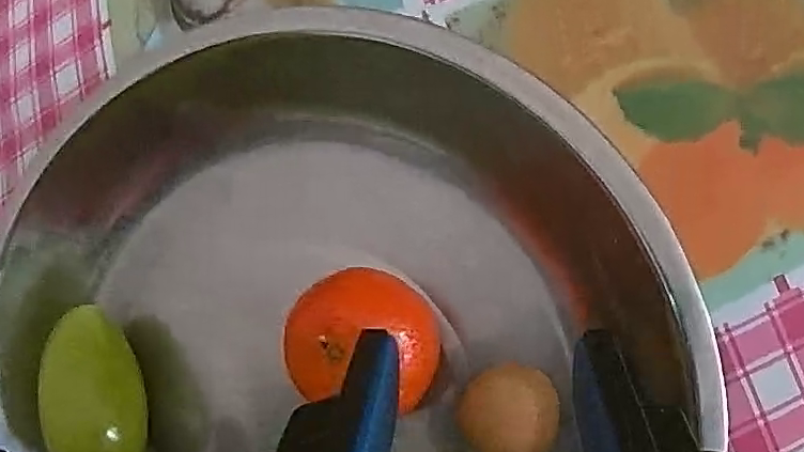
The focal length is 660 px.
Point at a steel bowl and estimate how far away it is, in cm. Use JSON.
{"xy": [283, 147], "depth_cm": 19.6}
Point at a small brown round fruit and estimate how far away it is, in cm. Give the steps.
Location: (510, 408)
Edges: (457, 408), (559, 416)
Apparent size = √((559 − 457)² + (416 − 408)²) = 102 px
Actual size ≈ 2.5 cm
Distance = focal length × actual size ÷ apparent size = 660 × 2.5 ÷ 102 = 16.2 cm
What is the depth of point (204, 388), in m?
0.186
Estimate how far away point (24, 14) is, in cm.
23.9
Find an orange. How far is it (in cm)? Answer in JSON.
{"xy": [350, 302], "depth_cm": 15.2}
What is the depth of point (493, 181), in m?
0.178
